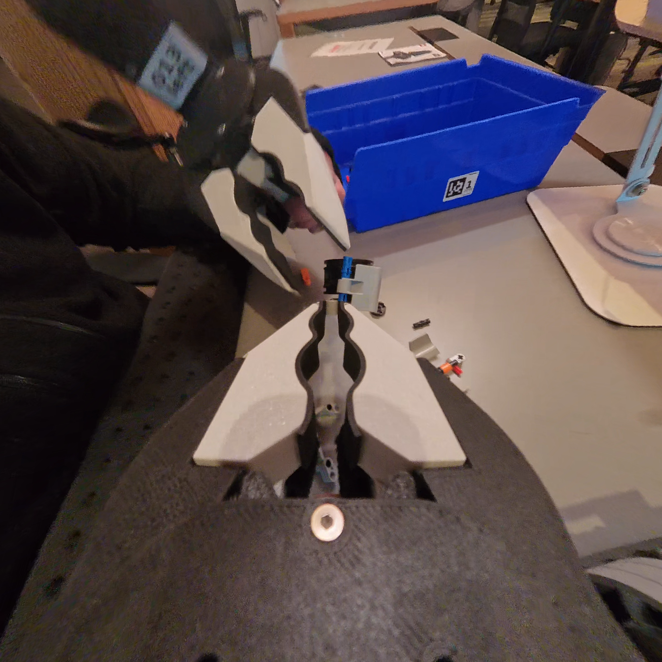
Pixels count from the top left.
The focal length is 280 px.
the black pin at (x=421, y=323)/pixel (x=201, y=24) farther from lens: pixel (x=201, y=24)
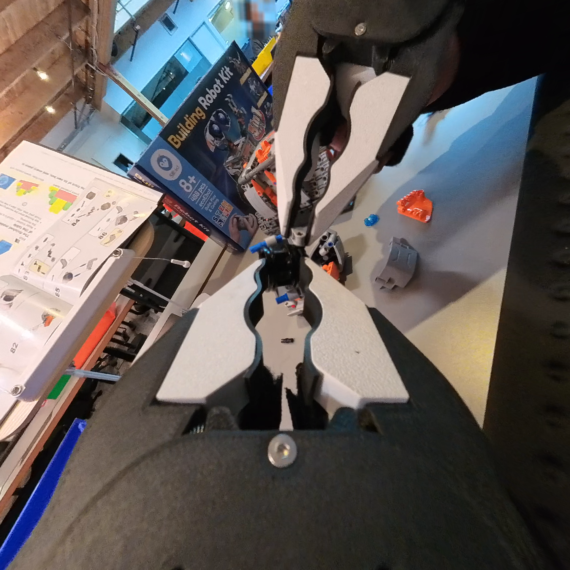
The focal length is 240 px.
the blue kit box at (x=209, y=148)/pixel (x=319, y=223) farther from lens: the blue kit box at (x=209, y=148)
